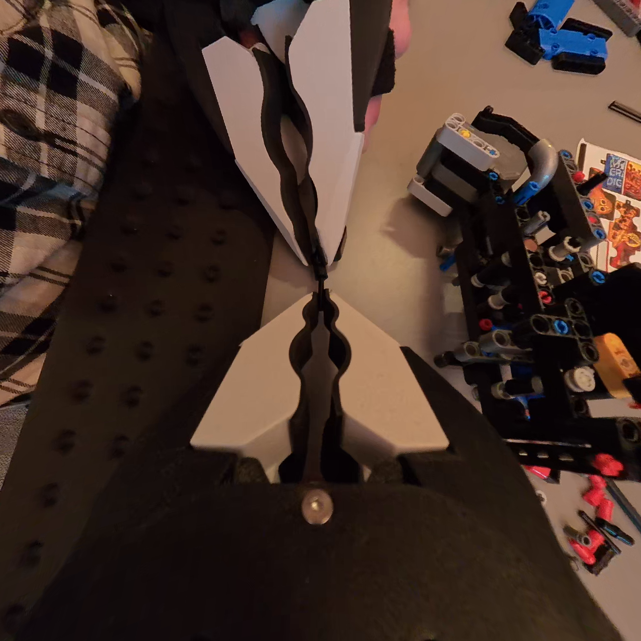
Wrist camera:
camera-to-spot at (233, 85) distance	11.7cm.
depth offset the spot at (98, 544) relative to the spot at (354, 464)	-9.4cm.
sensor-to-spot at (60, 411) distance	12.1cm.
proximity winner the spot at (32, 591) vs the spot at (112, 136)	The spot at (32, 591).
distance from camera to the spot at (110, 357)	12.8cm.
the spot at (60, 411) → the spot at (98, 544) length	10.7cm.
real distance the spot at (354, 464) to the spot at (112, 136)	22.9cm.
